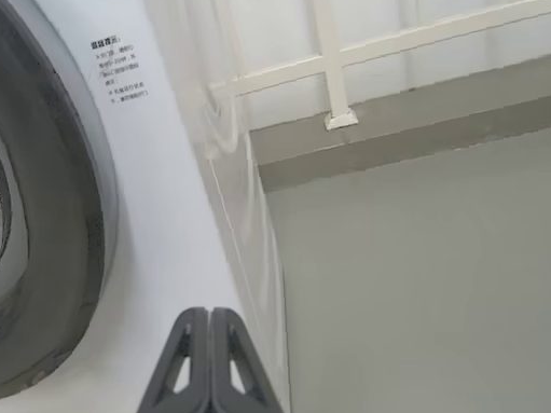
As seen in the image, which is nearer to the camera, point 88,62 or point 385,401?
point 88,62

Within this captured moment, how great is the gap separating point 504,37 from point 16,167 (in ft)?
3.951

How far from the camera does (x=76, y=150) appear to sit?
351 mm

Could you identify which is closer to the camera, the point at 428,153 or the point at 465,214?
the point at 465,214

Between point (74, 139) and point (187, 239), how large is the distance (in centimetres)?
12.8

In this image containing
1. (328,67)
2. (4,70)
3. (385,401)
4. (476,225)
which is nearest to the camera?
(4,70)

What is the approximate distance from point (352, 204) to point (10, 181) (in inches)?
30.66

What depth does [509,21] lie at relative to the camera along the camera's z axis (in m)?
1.172

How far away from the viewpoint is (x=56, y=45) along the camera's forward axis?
352 millimetres

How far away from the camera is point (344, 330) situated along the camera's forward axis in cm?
76.5

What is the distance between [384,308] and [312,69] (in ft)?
1.884

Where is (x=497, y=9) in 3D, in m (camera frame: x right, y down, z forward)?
(0.436, -0.391, 1.162)

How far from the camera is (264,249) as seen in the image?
71.0 centimetres

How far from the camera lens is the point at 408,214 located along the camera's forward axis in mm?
1001

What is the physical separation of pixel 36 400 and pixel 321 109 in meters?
0.944

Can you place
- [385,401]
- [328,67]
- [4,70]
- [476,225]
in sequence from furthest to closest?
1. [328,67]
2. [476,225]
3. [385,401]
4. [4,70]

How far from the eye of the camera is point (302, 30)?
3.876 ft

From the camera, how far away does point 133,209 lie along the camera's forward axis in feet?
1.373

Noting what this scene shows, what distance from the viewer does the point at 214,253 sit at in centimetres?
43.9

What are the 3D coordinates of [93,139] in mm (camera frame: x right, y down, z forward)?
(-129, -47, 368)

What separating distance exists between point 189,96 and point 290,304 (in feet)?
1.585

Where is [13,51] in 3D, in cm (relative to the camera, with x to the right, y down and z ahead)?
(-16.3, -9.8, 31.9)

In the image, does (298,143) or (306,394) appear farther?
(298,143)
